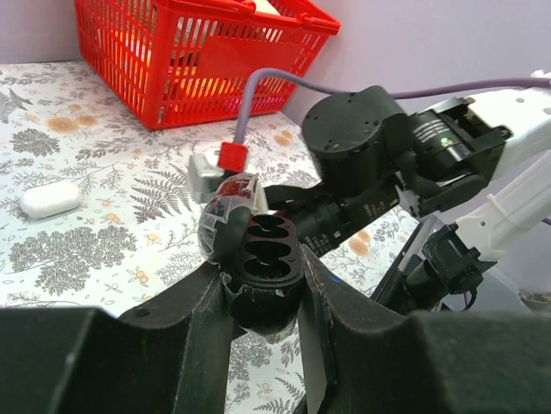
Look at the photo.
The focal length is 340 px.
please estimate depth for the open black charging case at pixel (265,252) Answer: 121 millimeters.
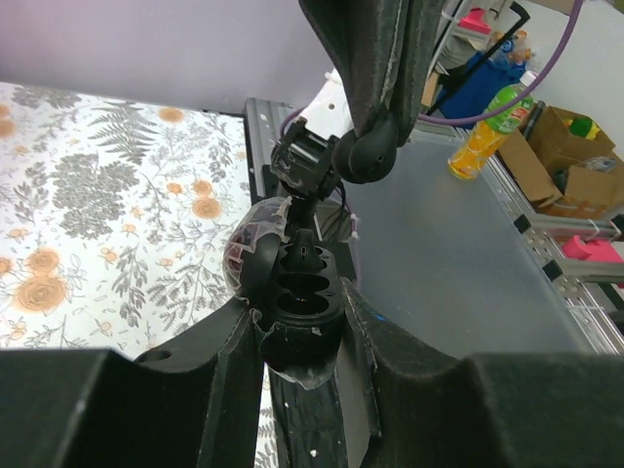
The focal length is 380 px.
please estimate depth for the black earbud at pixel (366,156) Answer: 107 millimeters.
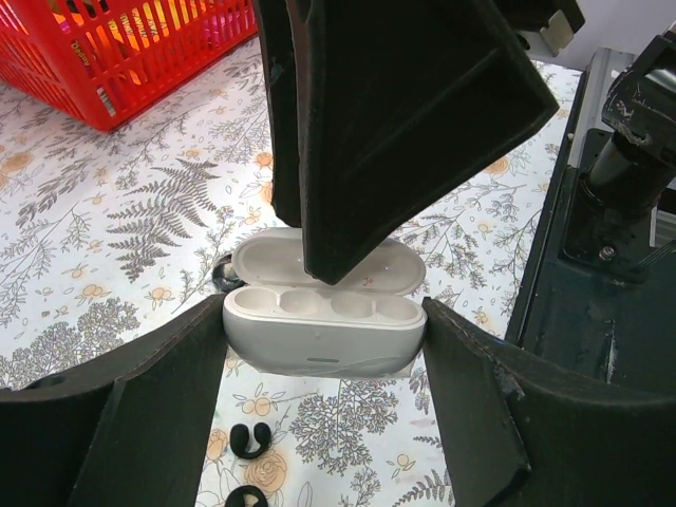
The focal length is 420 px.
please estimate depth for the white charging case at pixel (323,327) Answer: 126 millimeters.
